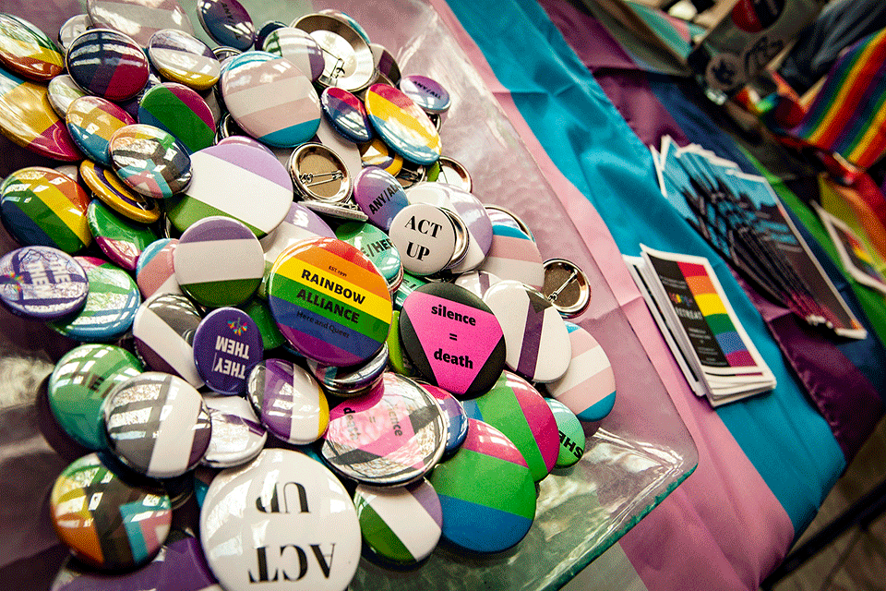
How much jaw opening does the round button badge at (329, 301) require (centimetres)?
5.6

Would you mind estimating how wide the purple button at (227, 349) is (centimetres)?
3.2

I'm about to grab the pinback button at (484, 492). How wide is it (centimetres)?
5.5

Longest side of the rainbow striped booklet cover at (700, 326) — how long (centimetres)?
13.0

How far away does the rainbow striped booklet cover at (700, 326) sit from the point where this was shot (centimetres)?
41.5

